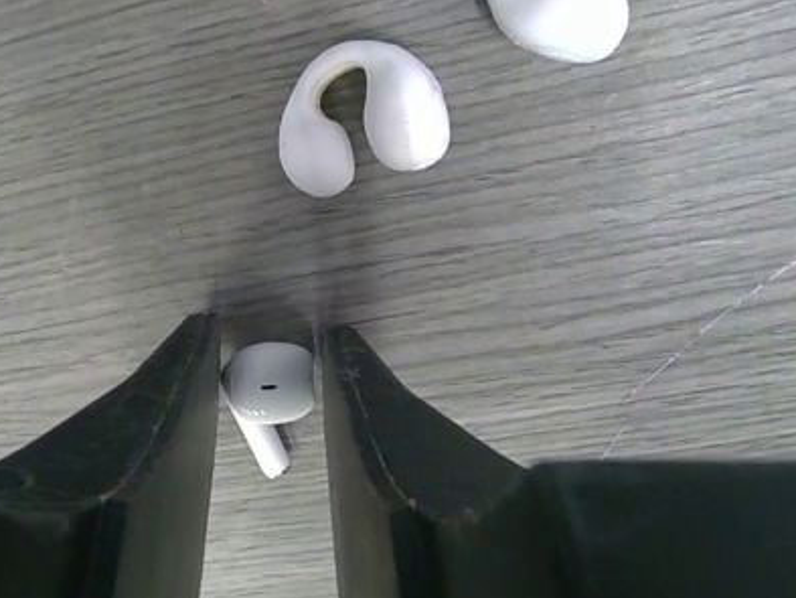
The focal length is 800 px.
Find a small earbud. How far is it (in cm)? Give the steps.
Pixel: (268, 382)
Opposite edges: (231, 410), (310, 410)
Size in pixels = 310 − 231 = 79 px
Physical size ≈ 1.5 cm
Depth = focal length × physical size / size in pixels = 800 × 1.5 / 79 = 15.2 cm
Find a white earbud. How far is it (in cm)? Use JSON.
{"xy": [566, 13], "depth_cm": 11.2}
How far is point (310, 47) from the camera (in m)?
0.129
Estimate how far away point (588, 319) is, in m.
0.142
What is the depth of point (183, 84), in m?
0.134
